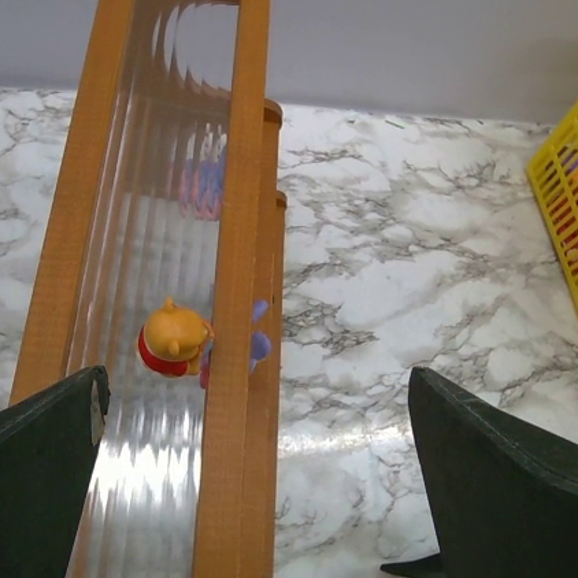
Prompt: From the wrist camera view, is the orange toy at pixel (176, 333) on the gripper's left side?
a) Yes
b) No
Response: a) Yes

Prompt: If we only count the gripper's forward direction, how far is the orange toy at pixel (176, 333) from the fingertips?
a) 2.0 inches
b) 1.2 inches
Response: a) 2.0 inches

